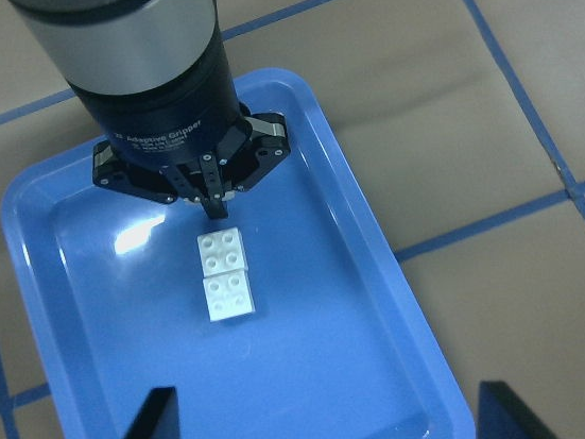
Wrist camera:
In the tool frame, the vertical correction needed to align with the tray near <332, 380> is 0.086 m down.
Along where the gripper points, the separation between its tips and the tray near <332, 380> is 0.202 m.
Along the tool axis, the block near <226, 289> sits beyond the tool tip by 0.212 m.
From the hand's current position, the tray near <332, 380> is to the right.
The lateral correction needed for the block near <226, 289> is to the left.
